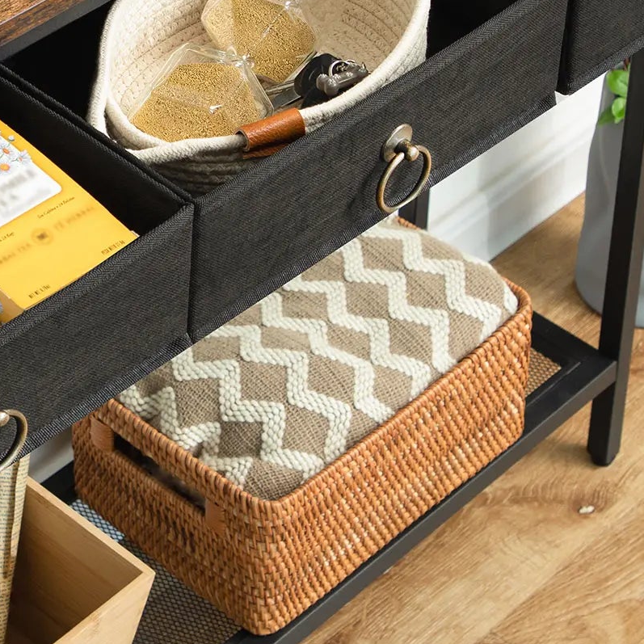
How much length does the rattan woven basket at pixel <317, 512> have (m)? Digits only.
0.29
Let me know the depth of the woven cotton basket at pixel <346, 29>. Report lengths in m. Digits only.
1.68
